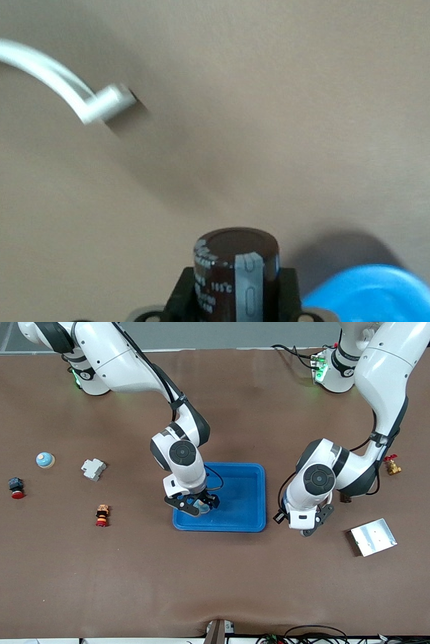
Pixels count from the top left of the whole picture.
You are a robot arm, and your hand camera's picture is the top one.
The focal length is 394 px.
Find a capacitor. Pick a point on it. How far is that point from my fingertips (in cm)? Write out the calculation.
Where the fingertips would meet: pixel (238, 304), depth ≈ 16.4 cm
Capacitor: pixel (235, 279), depth ≈ 12.4 cm
Forward = object depth − fingertip depth = 12.4 − 16.4 = -4.0 cm
Right of the fingertips ≈ 0.1 cm
Down from the fingertips ≈ -2.3 cm
Total distance = √(forward² + right² + down²) = √((-4.0)² + 0.1² + (-2.3)²) = 4.6 cm
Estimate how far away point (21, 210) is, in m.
0.242
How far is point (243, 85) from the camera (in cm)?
22.5
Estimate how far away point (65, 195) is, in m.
0.239
